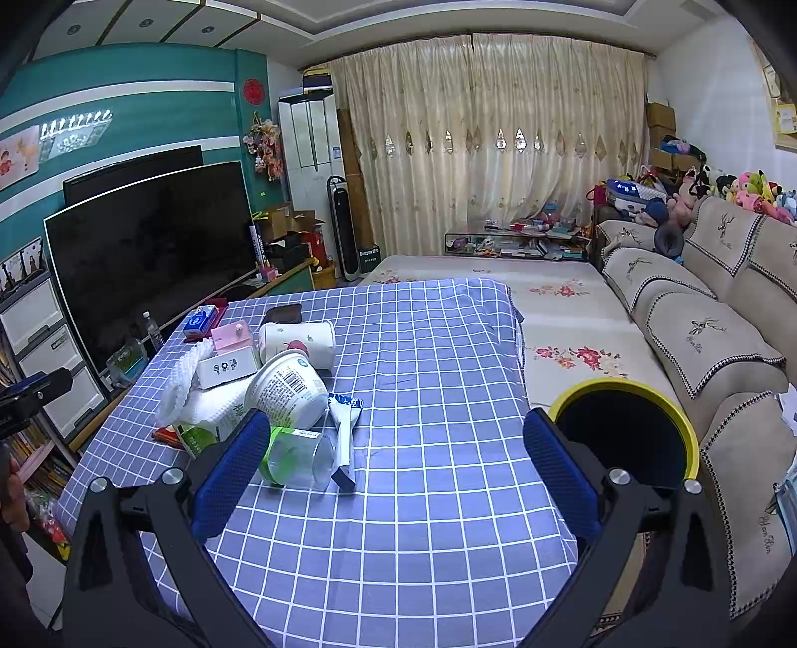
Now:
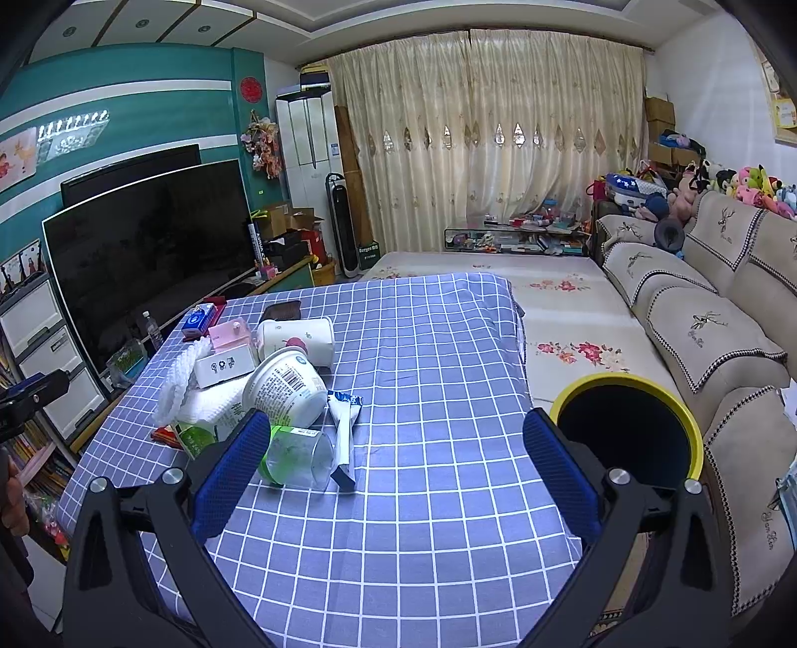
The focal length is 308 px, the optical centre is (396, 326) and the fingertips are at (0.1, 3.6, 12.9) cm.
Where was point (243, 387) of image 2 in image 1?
[246, 388]
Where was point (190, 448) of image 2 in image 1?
[192, 448]
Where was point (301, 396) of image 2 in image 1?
[303, 398]
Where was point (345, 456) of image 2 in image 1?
[345, 457]
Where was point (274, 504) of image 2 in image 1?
[275, 504]
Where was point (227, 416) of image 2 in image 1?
[229, 417]
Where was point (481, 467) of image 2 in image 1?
[479, 470]
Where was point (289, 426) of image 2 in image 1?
[291, 427]
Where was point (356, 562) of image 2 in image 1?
[355, 561]
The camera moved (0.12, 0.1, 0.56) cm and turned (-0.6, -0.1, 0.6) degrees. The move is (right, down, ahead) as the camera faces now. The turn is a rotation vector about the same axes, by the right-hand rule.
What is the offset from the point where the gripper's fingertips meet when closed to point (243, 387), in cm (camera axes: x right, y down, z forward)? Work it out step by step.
Same point in image 1: (246, 388)
Lens distortion: too large to triangulate
Estimated depth ≈ 28.4 cm
Right of the camera ≈ -15.7 cm
Down from the camera ≈ 6.2 cm
From the fingertips = (right, down, depth) − fingertips = (-15.7, 6.2, 28.4) − (0.1, 3.6, 12.9) = (-15.8, 2.6, 15.5) cm
Between the fingers? no
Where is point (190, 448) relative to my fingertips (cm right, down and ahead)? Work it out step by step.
Same point in image 1: (192, 448)
Lens distortion: too large to triangulate
Estimated depth ≈ 23.7 cm
Right of the camera ≈ -20.5 cm
Down from the camera ≈ 12.1 cm
From the fingertips = (right, down, depth) − fingertips = (-20.5, 12.1, 23.7) − (0.1, 3.6, 12.9) = (-20.6, 8.5, 10.8) cm
Between the fingers? no
